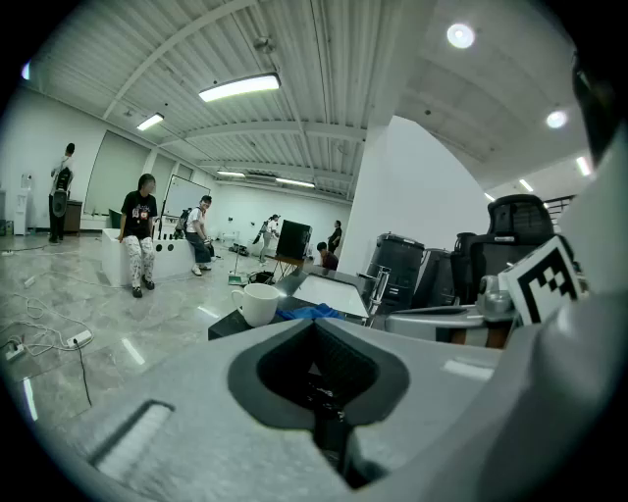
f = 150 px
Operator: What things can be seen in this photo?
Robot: There are several people, a white mug, a black office chair, black cases, a black-and-white patterned marker board, cables on the floor and ceiling lights.
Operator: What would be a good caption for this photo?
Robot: A fisheye view from a gripper in a large white workspace, with people standing and sitting in the background.
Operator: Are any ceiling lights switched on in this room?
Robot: Yes, several are on.
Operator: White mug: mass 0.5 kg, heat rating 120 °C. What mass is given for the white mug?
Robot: 0.5 kg
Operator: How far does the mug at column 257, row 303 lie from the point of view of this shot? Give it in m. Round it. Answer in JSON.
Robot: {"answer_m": 0.3}
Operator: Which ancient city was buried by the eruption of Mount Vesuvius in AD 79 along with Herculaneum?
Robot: The city of Pompeii was buried by that eruption.
